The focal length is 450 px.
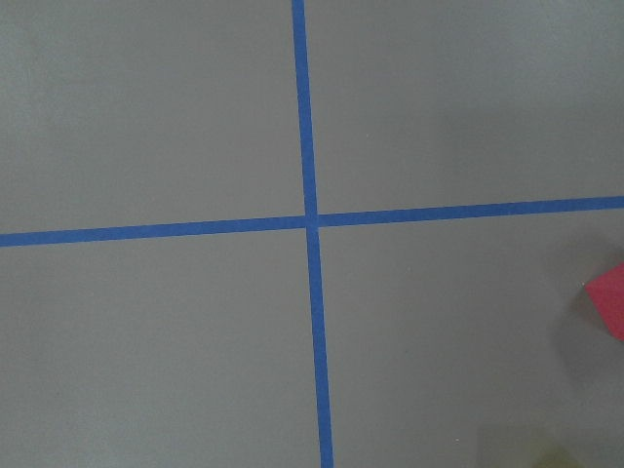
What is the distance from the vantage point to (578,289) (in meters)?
0.364

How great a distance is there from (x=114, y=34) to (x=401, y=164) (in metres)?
0.252

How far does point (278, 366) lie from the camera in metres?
0.359

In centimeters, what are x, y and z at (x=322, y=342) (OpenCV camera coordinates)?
(0.8, 8.5, 36.0)

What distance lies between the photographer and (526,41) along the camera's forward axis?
14.42 inches

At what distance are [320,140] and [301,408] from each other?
213 millimetres

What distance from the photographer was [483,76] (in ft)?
1.198

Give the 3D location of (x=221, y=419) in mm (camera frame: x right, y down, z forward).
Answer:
(-71, 145, 358)

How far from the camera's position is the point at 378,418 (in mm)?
360

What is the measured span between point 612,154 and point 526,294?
0.442 ft

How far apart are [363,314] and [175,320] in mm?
149

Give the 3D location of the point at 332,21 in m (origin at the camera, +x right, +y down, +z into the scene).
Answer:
(0.017, -0.172, 0.364)

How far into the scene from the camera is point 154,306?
0.359m

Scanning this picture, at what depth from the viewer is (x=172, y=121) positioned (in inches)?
14.21

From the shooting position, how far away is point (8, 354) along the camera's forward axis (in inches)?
14.04

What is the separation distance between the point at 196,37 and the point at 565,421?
16.84 inches

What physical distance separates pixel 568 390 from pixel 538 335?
5.0cm

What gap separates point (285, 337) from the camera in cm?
36.0
